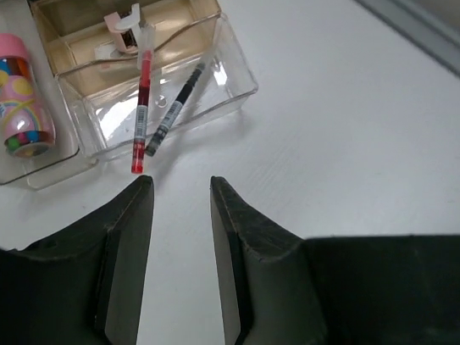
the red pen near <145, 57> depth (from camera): 302 millimeters.
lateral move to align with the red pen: Left: 38 millimeters.
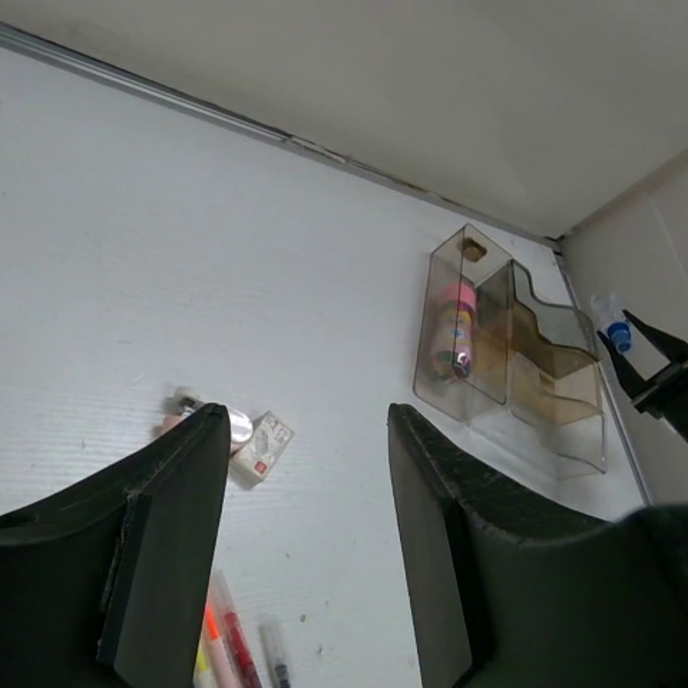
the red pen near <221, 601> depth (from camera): 395 millimeters.
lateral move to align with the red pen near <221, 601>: Left: 71 millimeters.
